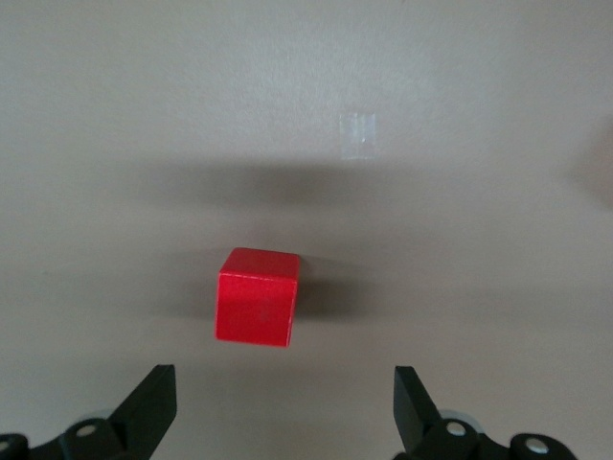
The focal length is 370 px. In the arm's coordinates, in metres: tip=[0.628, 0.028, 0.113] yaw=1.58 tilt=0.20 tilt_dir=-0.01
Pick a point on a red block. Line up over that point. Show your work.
Red block: pixel (259, 280)
Where the gripper would land: (293, 299)
Gap right in the image ~ -0.021 m
Gap up in the image ~ 0.013 m
Image right, in the arm's axes = (cos(yaw), sin(yaw)) = (cos(1.58), sin(1.58)) = (-0.009, 1.000)
Image up, in the arm's axes = (-sin(yaw), cos(yaw)) = (-1.000, -0.009)
Move = gap right * image right + gap up * image up = -0.021 * (-0.009, 1.000) + 0.013 * (-1.000, -0.009) = (-0.013, -0.021) m
New position = tip + move = (0.628, 0.028) + (-0.013, -0.021) = (0.615, 0.007) m
Distance to move = sqrt((-0.013)**2 + (-0.021)**2) = 0.025 m
Lined up before the move (within 0.02 m)? 0.025 >= 0.02, so no
